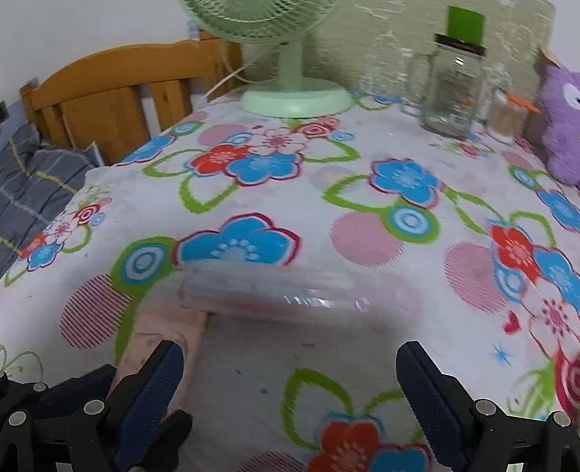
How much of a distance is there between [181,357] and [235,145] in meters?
0.266

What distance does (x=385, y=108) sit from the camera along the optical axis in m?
0.426

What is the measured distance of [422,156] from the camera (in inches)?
12.09

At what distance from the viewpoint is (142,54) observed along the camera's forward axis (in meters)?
0.527

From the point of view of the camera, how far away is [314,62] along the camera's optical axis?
1.595ft

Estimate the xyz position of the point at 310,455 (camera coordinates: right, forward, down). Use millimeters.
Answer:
(9, 108, 97)

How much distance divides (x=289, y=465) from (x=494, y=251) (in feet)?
0.688

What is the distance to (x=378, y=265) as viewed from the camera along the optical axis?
0.626 feet

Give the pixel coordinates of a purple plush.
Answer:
(574,134)

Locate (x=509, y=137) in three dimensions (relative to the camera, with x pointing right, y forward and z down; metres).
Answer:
(0.346, 0.366, -0.165)

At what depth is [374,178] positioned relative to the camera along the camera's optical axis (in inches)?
10.59

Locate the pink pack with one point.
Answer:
(160,335)

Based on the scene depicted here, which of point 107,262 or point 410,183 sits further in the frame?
point 410,183

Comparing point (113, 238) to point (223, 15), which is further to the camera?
point (223, 15)

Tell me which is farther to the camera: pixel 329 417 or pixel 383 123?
pixel 383 123

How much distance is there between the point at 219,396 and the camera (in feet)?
0.427

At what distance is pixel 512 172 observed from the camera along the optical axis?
0.299 m

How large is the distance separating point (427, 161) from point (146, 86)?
0.645m

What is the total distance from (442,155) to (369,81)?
0.246m

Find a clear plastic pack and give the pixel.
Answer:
(272, 293)
